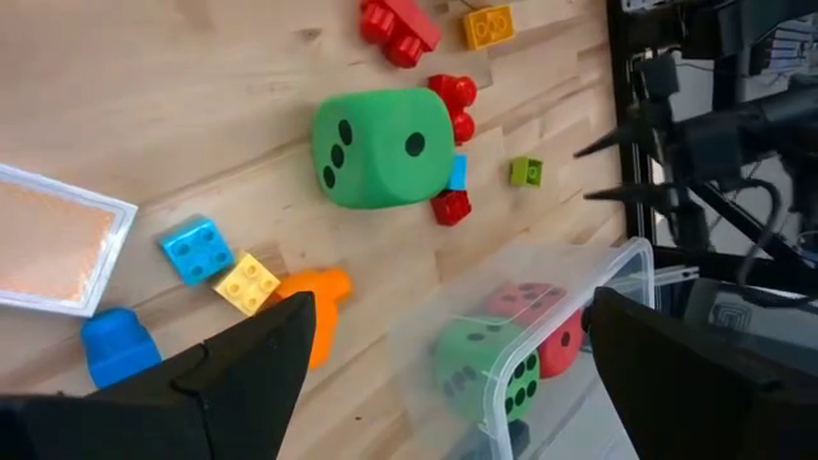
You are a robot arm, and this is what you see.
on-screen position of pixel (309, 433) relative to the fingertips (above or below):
below
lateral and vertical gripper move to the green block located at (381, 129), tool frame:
left: 3.1 cm, up: 2.8 cm
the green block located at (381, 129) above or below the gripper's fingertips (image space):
above
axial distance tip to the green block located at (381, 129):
17.5 cm
